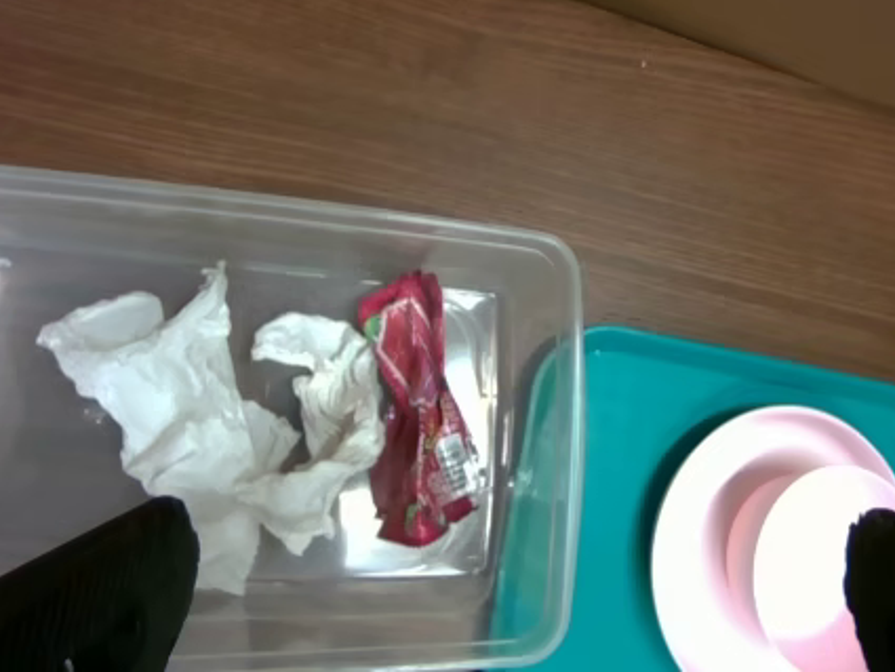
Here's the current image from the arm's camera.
- camera to the pale pink plate @ <782, 441> distance pls
[A] 0.43 m
[B] 0.30 m
[C] 0.61 m
[D] 0.21 m
- A
- How far apart sideways are the gripper tips and the pale pink plate @ <782, 441>, and in what direction?
[A] right 0.16 m
[B] left 0.16 m
- A
